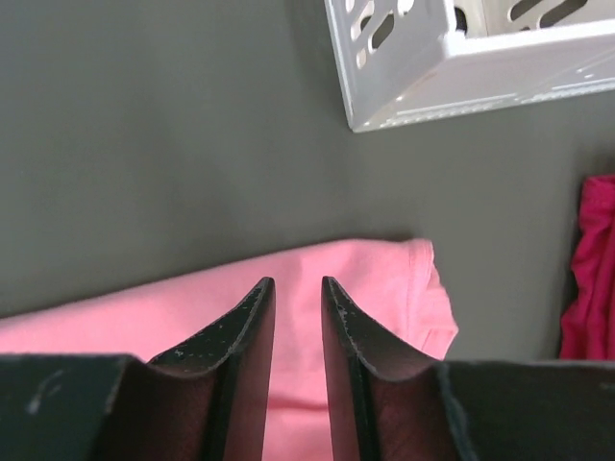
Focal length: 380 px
Q: Give me the depth of pixel (459, 222). I need it in centimeters.
A: 20cm
Q: Between pixel (210, 364) and pixel (385, 159), which is at greater depth?
A: Pixel (385, 159)
Q: Pixel (504, 376) — depth? I need it in centimeters.
A: 3cm
Q: need distance pixel (459, 222) to pixel (380, 195)
I need it in centimeters.
A: 5cm
Q: What distance is pixel (70, 336) from the camera at? I need it in centimeters.
A: 16cm
Q: how much further back is pixel (380, 195) compared to pixel (527, 58)
I need it in centimeters.
A: 7cm
Q: What distance is there between pixel (504, 376) and pixel (527, 58)? I need it in centimeters.
A: 12cm
Q: I'm wondering how far pixel (210, 364) is from pixel (385, 159). I need it in centimeters.
A: 15cm
